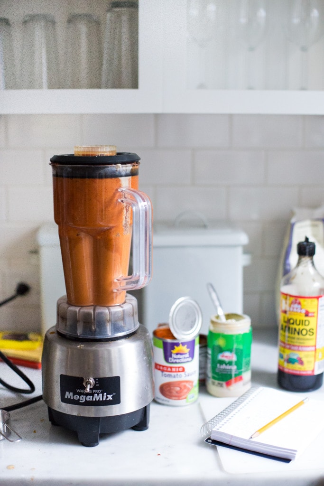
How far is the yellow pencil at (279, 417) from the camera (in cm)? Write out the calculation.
Opposite edges: (250, 438), (307, 399)
Actual span across the line of sight ≈ 10.4 cm
Apparent span = sqrt((307 - 250)^2 + (438 - 399)^2) = 69 px
Focal length ≈ 550 px
Distance from the camera = focal length * actual span / apparent span = 550 * 10.4 / 69 = 82.9 cm
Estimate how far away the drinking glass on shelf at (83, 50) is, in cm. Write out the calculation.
Opposite edges: (83, 13), (82, 88)
Actual span across the line of sight ≈ 12.7 cm
Apparent span = sqrt((83 - 82)^2 + (88 - 13)^2) = 75 px
Distance from the camera = focal length * actual span / apparent span = 550 * 12.7 / 75 = 93.1 cm
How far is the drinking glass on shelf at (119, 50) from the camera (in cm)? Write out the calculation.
Opposite edges: (119, 1), (119, 88)
Actual span across the line of sight ≈ 14.9 cm
Apparent span = 88 - 1 = 87 px
Distance from the camera = focal length * actual span / apparent span = 550 * 14.9 / 87 = 94.2 cm
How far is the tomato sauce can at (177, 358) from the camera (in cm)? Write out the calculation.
Opposite edges: (178, 298), (173, 406)
Actual span across the line of sight ≈ 17.6 cm
Apparent span = sqrt((178 - 173)^2 + (406 - 298)^2) = 108 px
Distance from the camera = focal length * actual span / apparent span = 550 * 17.6 / 108 = 89.6 cm
